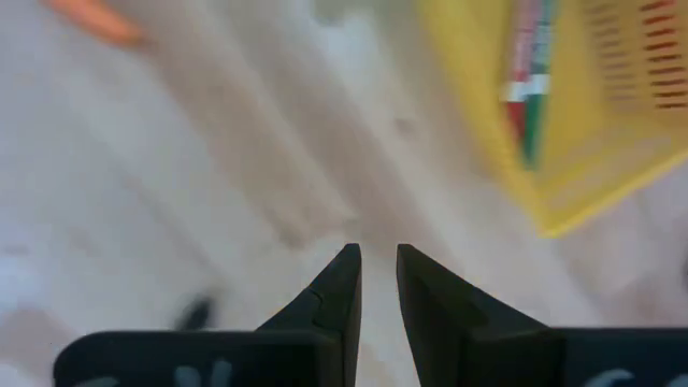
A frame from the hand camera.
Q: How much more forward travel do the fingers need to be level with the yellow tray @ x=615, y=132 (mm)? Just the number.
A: 121
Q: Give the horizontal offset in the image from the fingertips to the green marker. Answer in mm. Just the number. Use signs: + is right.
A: 106
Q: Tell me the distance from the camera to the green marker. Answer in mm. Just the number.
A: 207
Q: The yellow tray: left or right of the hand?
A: right
